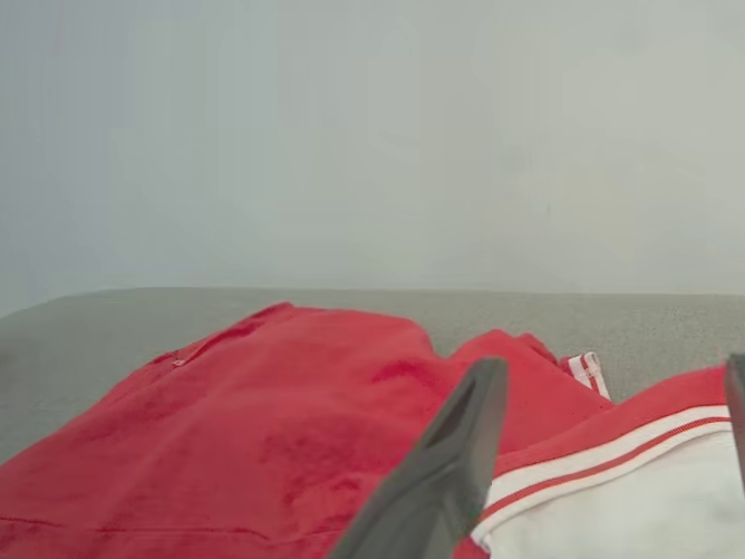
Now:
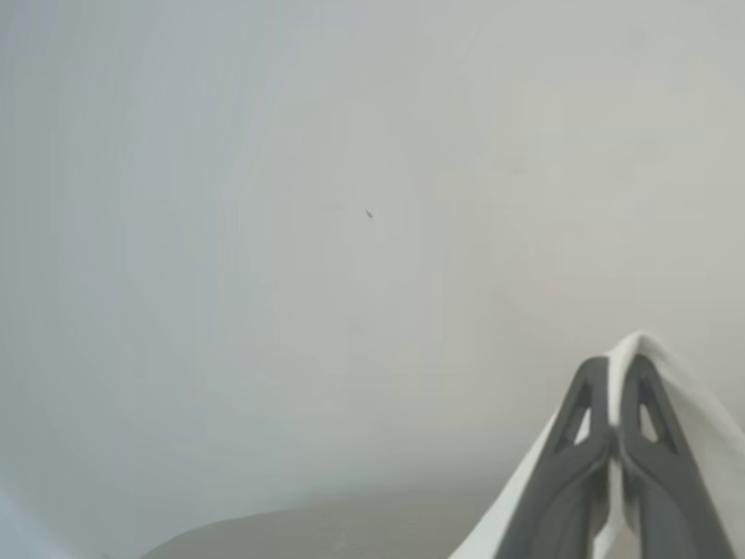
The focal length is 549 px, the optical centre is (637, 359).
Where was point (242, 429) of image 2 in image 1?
[188, 208]
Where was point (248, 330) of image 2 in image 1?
[227, 101]
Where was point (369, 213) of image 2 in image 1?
[391, 9]
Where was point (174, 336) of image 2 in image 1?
[143, 89]
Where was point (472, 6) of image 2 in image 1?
out of view
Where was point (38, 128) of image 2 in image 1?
out of view
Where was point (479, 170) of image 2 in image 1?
out of view
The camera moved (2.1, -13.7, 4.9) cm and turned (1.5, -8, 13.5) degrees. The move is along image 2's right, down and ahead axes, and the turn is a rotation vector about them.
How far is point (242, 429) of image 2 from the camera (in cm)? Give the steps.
In image 1: (188, 208)
Lens distortion: too large to triangulate
Depth ≈ 70.7 cm
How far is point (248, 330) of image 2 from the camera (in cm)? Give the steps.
In image 1: (227, 101)
Lens distortion: too large to triangulate
Depth ≈ 62.9 cm
